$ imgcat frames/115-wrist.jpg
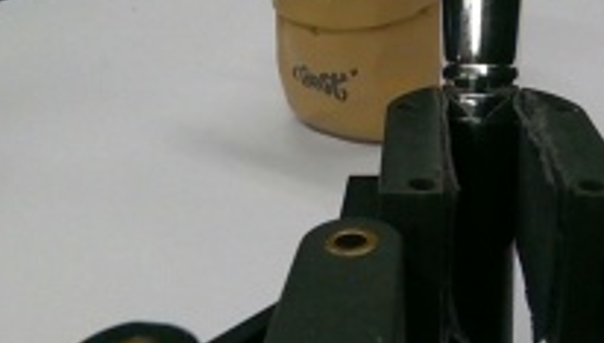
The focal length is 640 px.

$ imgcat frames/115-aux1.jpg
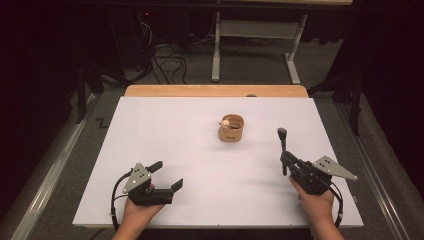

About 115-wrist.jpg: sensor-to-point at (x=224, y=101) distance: 36.1 centimeters
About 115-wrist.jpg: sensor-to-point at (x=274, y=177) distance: 28.8 centimeters
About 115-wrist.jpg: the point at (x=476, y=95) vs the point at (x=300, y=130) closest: the point at (x=476, y=95)
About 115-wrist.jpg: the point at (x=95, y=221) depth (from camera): 29.2 centimeters
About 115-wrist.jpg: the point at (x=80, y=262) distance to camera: 27.0 centimeters
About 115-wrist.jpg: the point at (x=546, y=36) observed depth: 34.1 centimeters
